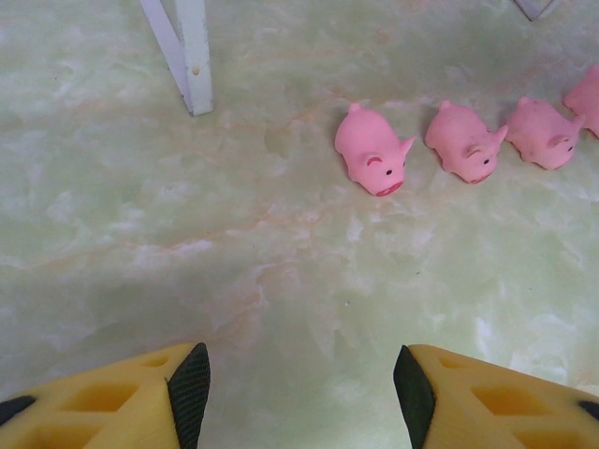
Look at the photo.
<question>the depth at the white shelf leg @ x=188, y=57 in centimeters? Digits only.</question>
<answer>16.1</answer>
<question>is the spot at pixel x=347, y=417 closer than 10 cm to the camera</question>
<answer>no</answer>
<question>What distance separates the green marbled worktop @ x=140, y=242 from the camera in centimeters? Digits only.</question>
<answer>17.2</answer>
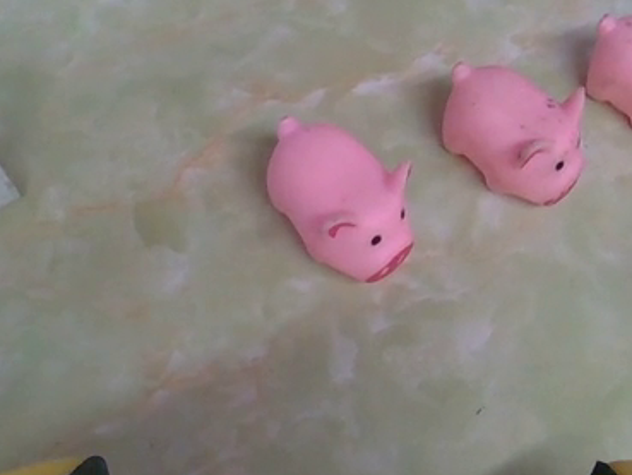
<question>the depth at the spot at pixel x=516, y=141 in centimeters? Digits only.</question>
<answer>19.2</answer>
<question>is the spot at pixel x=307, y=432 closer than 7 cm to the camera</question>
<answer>no</answer>
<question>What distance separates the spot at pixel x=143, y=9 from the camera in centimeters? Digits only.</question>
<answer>22.8</answer>
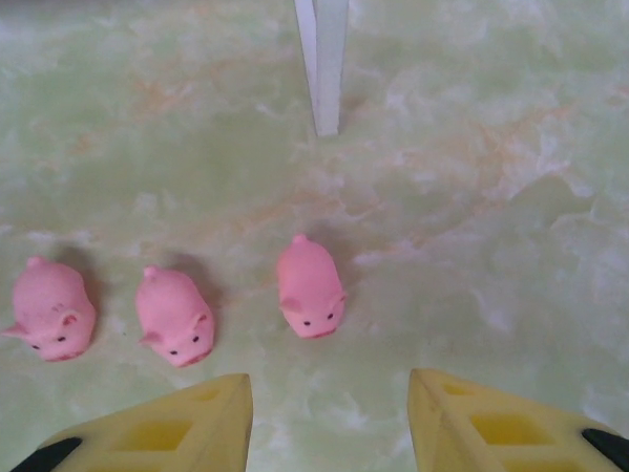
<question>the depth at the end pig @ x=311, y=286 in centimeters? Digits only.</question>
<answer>19.0</answer>
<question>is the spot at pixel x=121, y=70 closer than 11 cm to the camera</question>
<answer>no</answer>
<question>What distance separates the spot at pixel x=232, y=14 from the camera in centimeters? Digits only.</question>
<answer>26.8</answer>
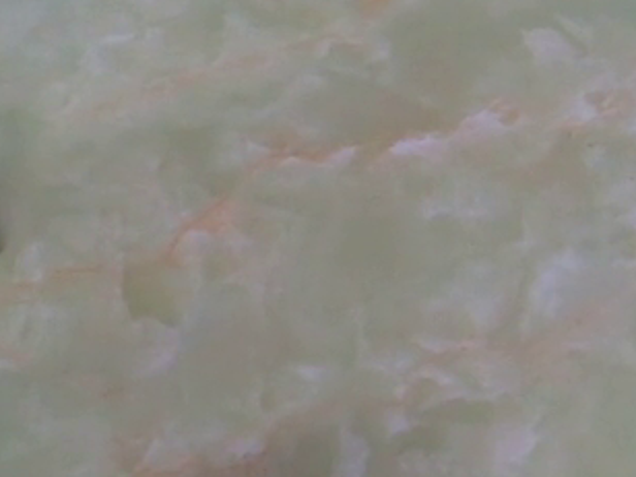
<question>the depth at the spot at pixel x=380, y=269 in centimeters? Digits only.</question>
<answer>21.0</answer>
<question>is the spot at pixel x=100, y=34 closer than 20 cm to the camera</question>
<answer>no</answer>
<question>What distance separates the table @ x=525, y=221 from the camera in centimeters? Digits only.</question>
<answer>21.9</answer>
